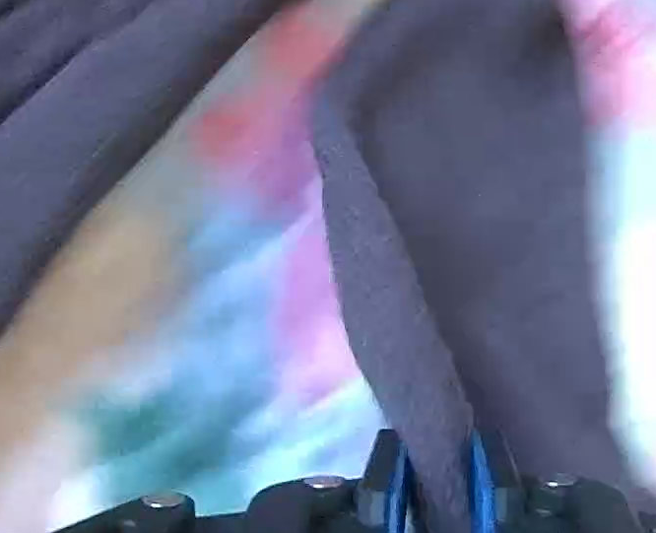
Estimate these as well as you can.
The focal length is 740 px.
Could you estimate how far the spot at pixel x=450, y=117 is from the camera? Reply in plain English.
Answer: The distance between the lens and the spot at pixel x=450, y=117 is 12 inches.
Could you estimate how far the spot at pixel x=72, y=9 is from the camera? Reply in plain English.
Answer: The distance between the lens and the spot at pixel x=72, y=9 is 9 inches.
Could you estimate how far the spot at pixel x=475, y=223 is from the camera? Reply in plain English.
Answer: The distance between the lens and the spot at pixel x=475, y=223 is 12 inches.
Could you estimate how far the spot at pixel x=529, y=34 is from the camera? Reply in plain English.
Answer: The distance between the lens and the spot at pixel x=529, y=34 is 14 inches.
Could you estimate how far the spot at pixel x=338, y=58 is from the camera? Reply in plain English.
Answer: The distance between the lens and the spot at pixel x=338, y=58 is 11 inches.
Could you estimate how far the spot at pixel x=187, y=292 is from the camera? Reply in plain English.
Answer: The distance between the lens and the spot at pixel x=187, y=292 is 8 inches.
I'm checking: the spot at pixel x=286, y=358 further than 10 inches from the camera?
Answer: no
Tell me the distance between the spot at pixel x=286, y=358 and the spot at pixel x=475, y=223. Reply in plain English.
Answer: The estimated distance from the spot at pixel x=475, y=223 to the spot at pixel x=286, y=358 is 4 inches.
